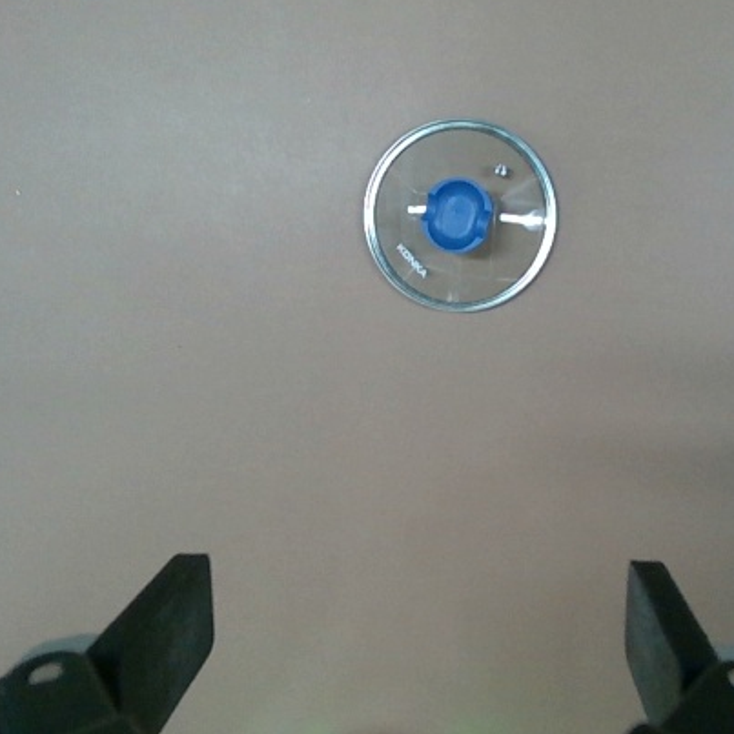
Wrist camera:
1. Across, is the blue knob bigger than 75 millimetres?
No
2. distance from camera to the blue knob? Tell me briefly.
The blue knob sits about 581 millimetres away.
